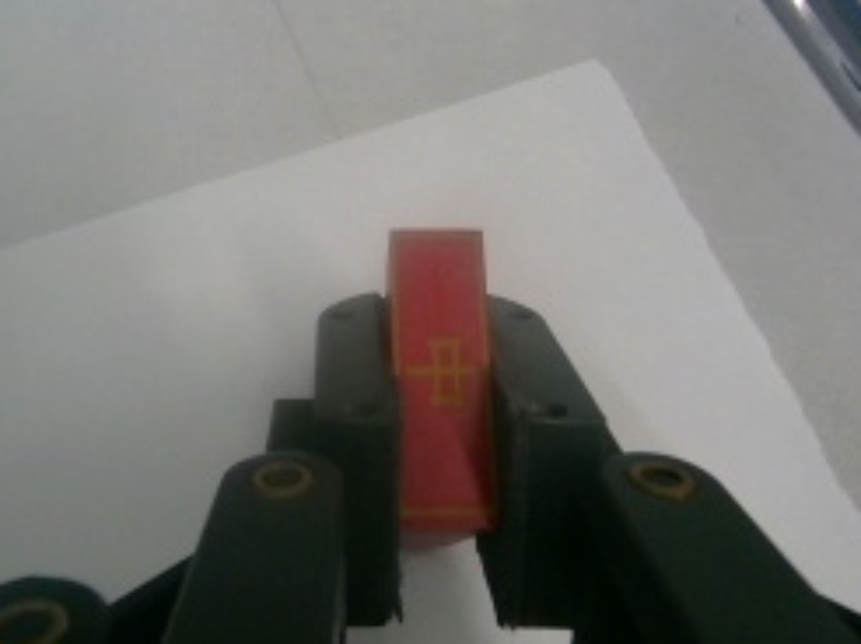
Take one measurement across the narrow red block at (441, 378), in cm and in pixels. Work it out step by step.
Real size ≈ 3.8 cm
Edge pixels: (434, 227), (449, 542)
Apparent size = sqrt((449 - 434)^2 + (542 - 227)^2) = 315 px
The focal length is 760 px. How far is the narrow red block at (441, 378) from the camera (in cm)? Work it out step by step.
Depth = focal length * real size / apparent size = 760 * 3.8 / 315 = 9.2 cm
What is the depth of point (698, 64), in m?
0.145
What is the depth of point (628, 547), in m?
0.064
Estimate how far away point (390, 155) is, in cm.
13.8
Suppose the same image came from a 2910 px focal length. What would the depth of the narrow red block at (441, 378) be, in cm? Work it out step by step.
Depth = focal length * real size / apparent size = 2910 * 3.8 / 315 = 35.1 cm
